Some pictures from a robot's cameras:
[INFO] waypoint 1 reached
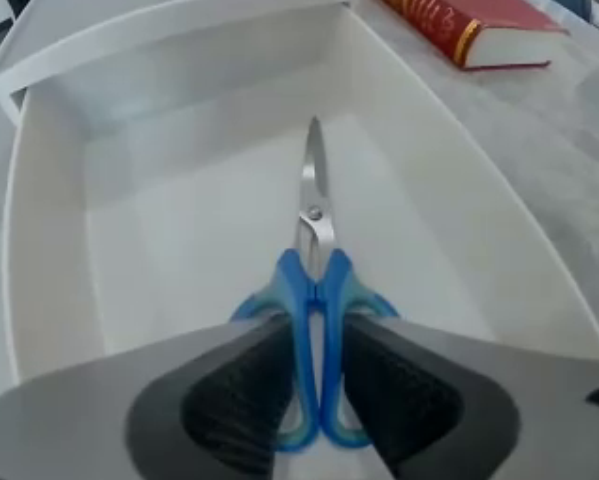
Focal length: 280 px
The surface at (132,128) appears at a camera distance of 146 millimeters.
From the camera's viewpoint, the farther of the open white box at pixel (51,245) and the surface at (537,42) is the surface at (537,42).
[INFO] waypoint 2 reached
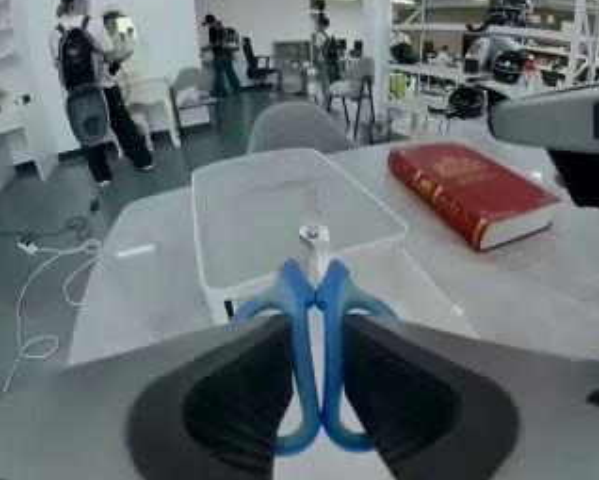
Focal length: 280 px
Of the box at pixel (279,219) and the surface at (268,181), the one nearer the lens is the box at pixel (279,219).
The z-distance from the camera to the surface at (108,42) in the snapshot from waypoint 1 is 89 millimeters.
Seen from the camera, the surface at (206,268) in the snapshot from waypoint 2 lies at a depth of 247 millimeters.
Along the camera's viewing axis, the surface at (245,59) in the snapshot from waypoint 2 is 4159 millimeters out.
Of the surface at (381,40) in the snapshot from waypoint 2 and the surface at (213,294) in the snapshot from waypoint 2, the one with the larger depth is the surface at (381,40) in the snapshot from waypoint 2.
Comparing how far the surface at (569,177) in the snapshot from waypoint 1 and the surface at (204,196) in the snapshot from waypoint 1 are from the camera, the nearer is the surface at (204,196) in the snapshot from waypoint 1.
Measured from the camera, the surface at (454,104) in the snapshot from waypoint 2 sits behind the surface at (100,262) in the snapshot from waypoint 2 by 1680 millimeters.
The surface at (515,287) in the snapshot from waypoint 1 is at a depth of 103 millimeters.
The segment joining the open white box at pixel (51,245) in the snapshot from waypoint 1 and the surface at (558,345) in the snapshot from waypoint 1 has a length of 207 millimeters.
